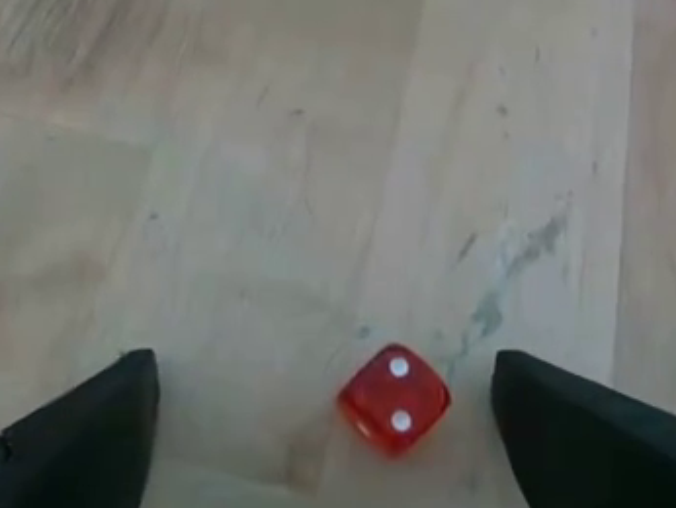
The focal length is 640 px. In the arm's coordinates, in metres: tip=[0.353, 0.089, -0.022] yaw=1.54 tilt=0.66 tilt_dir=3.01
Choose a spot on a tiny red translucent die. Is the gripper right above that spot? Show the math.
Tiny red translucent die: pixel (395, 397)
Going straight down, the gripper lands at: (325, 374)
Error right in the image: about 0.008 m
Error up in the image: about -0.006 m
Image right, in the arm's axes = (cos(yaw), sin(yaw)) = (cos(1.54), sin(1.54)) = (0.031, 1.000)
Image up, in the arm's axes = (-sin(yaw), cos(yaw)) = (-1.000, 0.031)
Move = error right * image right + error up * image up = 0.008 * (0.031, 1.000) + (-0.006) * (-1.000, 0.031) = (0.006, 0.008) m
Target = tip + move = (0.353, 0.089) + (0.006, 0.008) = (0.359, 0.097) m
Length of the move = sqrt(0.006^2 + 0.008^2) = 0.010 m
Lined up (within 0.02 m)? 0.010 < 0.02, so yes
